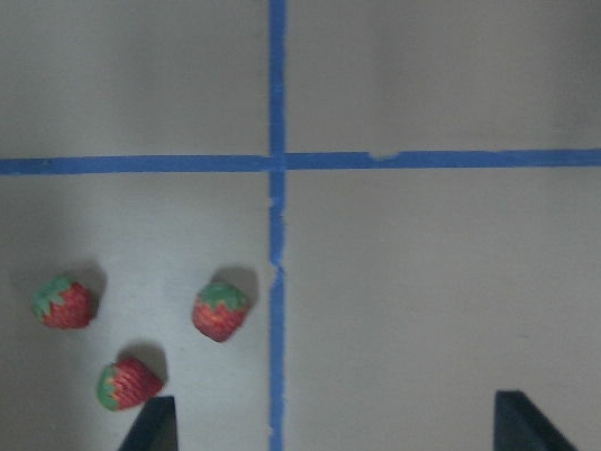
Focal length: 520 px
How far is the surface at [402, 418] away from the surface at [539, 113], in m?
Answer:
0.202 m
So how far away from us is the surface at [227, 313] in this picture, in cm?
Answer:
29.5 cm
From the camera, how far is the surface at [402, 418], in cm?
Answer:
33.3 cm
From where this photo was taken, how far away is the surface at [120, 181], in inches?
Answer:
12.2 in
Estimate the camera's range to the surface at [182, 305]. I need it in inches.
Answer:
12.7 in
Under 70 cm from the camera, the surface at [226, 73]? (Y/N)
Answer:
Y
